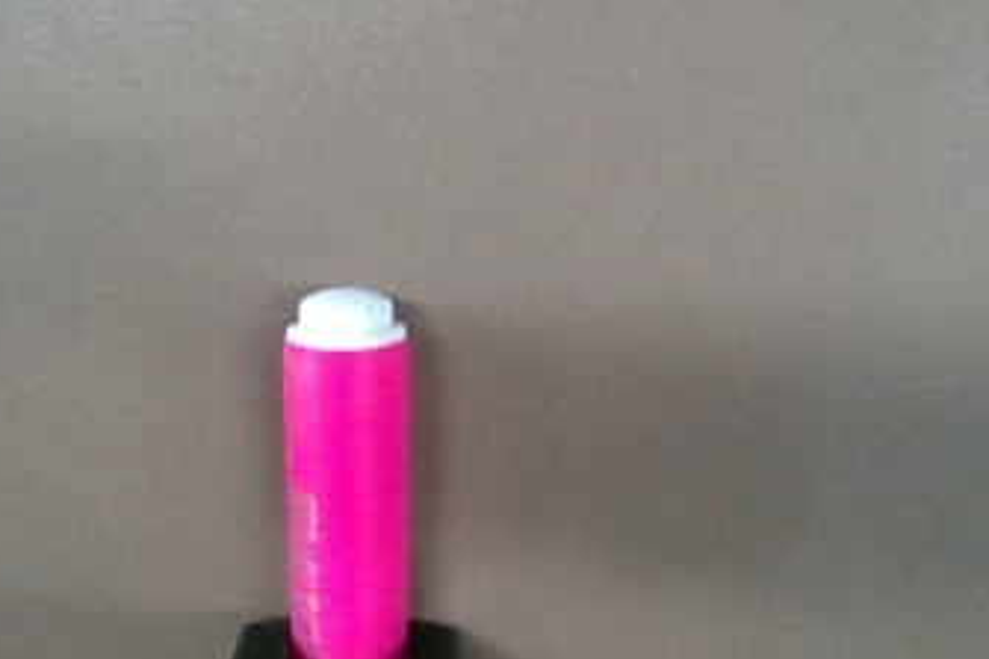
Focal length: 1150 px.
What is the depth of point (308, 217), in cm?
15.2
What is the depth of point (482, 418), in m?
0.154
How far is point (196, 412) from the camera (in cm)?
15.6
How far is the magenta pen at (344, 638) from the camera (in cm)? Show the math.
Real size ~ 1.4 cm
Opposite edges: (293, 638), (402, 638)
Apparent size = 402 - 293 = 109 px
Distance = focal length * real size / apparent size = 1150 * 1.4 / 109 = 14.8 cm
